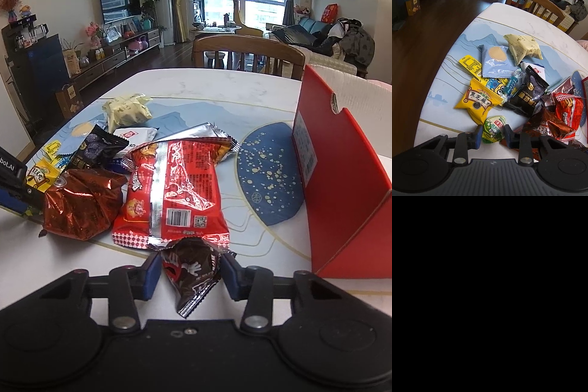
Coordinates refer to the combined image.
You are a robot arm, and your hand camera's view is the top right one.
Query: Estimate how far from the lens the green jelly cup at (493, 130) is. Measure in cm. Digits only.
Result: 14.4
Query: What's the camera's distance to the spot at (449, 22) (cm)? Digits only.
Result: 120.7
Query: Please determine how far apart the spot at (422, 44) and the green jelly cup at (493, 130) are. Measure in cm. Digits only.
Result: 133.3
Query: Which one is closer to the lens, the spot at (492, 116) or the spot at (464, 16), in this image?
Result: spot at (492, 116)
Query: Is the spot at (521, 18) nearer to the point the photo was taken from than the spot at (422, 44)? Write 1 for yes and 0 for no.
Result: 1
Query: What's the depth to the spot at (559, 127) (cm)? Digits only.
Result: 14.0
